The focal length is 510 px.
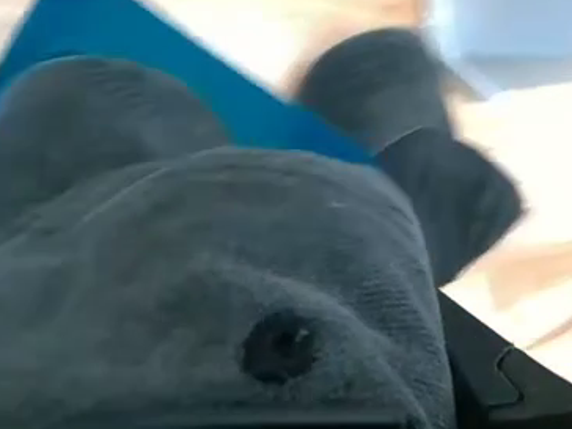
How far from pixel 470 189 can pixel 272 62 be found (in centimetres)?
17.1

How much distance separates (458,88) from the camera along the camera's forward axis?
1.451 feet

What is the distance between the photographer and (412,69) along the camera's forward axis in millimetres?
367

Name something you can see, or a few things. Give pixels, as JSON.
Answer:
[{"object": "top button", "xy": [280, 346]}]

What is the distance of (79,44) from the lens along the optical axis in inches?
9.71

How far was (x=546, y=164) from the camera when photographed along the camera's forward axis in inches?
20.36

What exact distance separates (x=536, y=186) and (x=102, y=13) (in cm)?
43.7

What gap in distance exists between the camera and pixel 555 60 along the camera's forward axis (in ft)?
1.122

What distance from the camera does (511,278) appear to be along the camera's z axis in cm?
48.4

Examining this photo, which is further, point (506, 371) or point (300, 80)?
point (300, 80)

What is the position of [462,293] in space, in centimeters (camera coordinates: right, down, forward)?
(16.2, 7.2, 44.6)

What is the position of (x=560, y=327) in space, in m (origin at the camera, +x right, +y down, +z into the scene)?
(0.307, 0.128, 0.528)

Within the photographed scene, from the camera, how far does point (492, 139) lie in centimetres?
47.0

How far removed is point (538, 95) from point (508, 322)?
24.4cm

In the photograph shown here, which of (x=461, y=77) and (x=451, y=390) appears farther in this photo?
(x=461, y=77)

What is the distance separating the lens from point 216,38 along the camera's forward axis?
33.4 cm

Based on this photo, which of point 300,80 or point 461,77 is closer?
point 300,80

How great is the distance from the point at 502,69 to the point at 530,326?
10.67 inches
